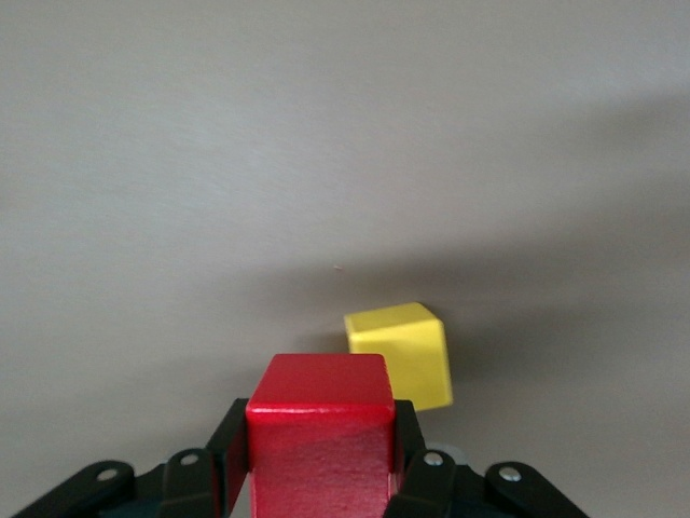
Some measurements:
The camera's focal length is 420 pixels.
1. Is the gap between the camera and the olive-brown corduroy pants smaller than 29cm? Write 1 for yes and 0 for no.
Not found
2. Of pixel (430, 335) and pixel (482, 408), which sits deeper in the scene?
Pixel (482, 408)
3. Find the red block. Give the pixel, then the depth in centimetres.
(320, 437), 13.6cm
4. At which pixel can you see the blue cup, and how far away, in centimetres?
Not in frame
